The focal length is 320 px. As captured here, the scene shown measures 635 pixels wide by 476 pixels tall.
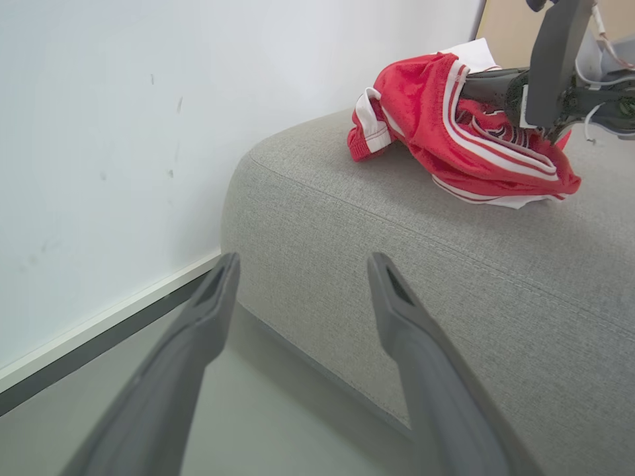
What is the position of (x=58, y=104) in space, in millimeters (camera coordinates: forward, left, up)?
(320, 274, 142)

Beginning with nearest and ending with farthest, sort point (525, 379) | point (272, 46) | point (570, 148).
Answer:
point (525, 379)
point (570, 148)
point (272, 46)

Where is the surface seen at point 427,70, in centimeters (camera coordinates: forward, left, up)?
(29.2, -9.8, 15.0)

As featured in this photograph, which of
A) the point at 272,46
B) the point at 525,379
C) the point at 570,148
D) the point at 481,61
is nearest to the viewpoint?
the point at 525,379

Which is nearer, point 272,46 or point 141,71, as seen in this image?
point 141,71

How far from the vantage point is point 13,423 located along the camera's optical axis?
14.40 inches

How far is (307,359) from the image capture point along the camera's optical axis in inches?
17.34

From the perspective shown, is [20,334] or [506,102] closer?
[506,102]

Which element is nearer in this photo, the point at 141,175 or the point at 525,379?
the point at 525,379

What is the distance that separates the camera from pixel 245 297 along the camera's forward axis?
0.435 meters

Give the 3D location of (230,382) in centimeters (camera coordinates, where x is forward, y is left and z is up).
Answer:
(47.0, 13.2, -22.1)

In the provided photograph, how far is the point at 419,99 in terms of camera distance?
11.50 inches

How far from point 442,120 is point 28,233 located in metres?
0.451

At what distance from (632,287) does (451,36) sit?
1164mm

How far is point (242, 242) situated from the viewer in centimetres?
39.7

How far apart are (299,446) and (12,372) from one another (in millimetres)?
382

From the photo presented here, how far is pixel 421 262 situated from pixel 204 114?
0.378m

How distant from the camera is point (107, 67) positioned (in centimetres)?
34.5

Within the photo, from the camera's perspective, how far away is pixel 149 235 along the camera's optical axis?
472 millimetres

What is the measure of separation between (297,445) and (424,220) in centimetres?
34.3

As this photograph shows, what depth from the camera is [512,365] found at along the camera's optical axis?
0.849 feet

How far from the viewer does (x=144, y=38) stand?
36.5 centimetres

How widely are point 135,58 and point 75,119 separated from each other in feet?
0.332
